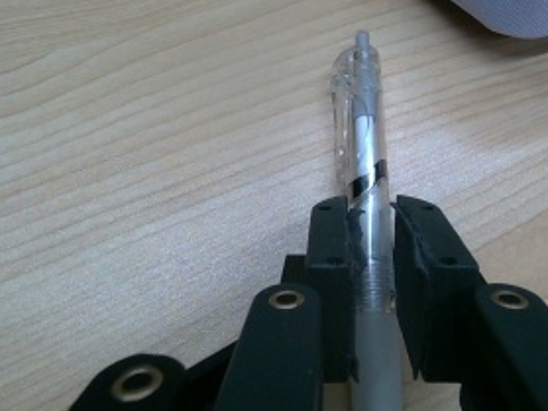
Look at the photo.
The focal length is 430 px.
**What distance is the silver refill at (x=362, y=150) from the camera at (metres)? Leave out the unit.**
0.107

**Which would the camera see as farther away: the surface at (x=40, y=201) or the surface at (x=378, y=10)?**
surface at (x=378, y=10)

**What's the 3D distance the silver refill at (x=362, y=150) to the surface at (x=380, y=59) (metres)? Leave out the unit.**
0.055

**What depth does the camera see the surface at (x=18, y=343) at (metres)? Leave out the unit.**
0.108

